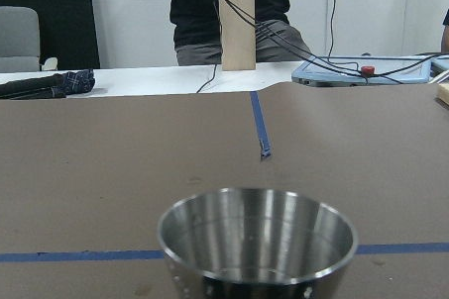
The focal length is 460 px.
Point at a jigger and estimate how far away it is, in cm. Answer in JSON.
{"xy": [258, 256], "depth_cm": 19.8}
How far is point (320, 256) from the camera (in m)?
0.18
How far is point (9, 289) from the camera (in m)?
0.28
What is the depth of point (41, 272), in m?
0.30
